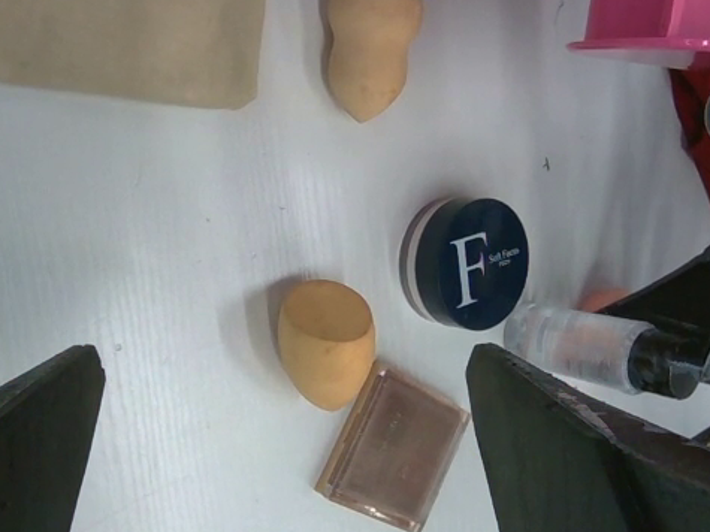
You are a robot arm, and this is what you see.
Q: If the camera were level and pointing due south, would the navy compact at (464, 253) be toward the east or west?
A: West.
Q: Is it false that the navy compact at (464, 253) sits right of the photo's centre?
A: No.
